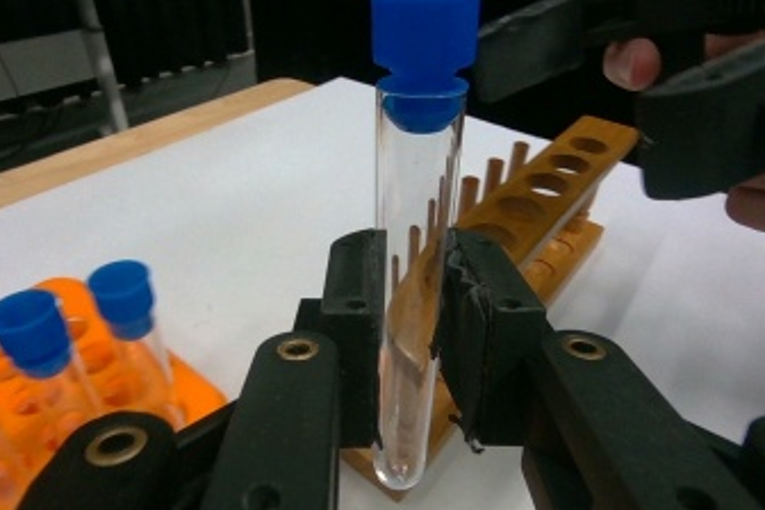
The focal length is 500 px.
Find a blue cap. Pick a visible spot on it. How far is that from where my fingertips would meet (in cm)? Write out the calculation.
Where the fingertips would meet: pixel (406, 289), depth ≈ 11.4 cm
Blue cap: pixel (23, 317), depth ≈ 12.0 cm
Forward = object depth - fingertip depth = 12.0 - 11.4 = 0.6 cm
Right of the fingertips ≈ -9.3 cm
Down from the fingertips ≈ 0.8 cm
Straight-line distance = √(forward² + right² + down²) = √(0.6² + (-9.3)² + 0.8²) = 9.4 cm
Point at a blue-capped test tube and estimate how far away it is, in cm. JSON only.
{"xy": [422, 10], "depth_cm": 5.9}
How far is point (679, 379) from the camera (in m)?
0.262
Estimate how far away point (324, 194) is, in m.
0.392
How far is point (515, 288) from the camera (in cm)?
7.8
